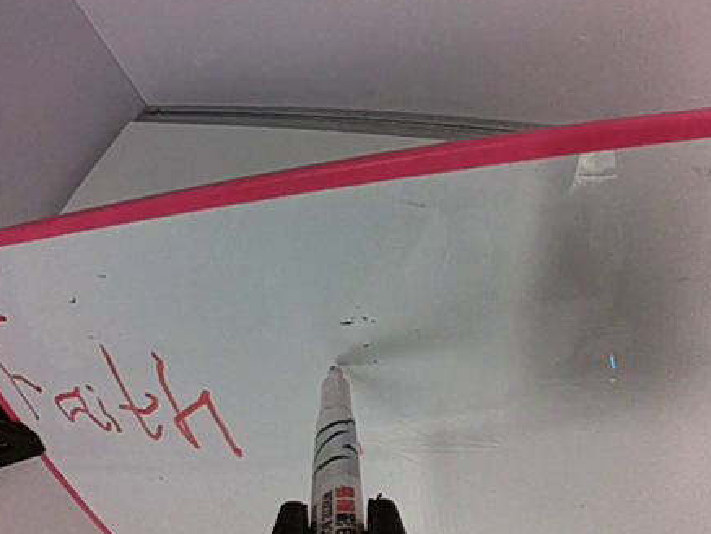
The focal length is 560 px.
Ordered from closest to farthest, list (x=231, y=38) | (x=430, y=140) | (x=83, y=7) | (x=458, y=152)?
(x=458, y=152) < (x=430, y=140) < (x=231, y=38) < (x=83, y=7)

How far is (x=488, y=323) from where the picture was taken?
151mm

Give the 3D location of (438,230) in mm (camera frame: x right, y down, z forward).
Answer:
(21, -9, 139)

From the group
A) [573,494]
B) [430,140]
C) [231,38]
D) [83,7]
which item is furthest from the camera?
[83,7]

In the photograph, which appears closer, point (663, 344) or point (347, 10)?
point (663, 344)

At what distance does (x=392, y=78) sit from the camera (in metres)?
0.55

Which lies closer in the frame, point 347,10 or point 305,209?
point 305,209

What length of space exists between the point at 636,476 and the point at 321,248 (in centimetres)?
13.7

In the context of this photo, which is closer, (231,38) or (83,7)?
(231,38)

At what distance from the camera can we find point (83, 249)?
0.17 metres

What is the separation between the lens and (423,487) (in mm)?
196

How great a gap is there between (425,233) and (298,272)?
0.124ft

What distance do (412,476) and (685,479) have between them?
0.334 ft

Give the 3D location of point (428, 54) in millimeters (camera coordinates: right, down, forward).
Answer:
(71, -202, 506)

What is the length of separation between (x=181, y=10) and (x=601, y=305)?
0.60 metres

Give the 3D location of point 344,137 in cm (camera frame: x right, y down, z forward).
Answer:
(-1.2, -13.5, 57.6)

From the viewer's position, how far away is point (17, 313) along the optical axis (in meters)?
0.20

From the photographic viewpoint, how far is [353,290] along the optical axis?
15.5cm

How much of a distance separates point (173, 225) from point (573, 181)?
10.9cm

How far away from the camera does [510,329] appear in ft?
0.49

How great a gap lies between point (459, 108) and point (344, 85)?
0.428ft

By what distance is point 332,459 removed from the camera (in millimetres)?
112

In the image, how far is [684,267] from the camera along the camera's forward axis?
0.424 feet
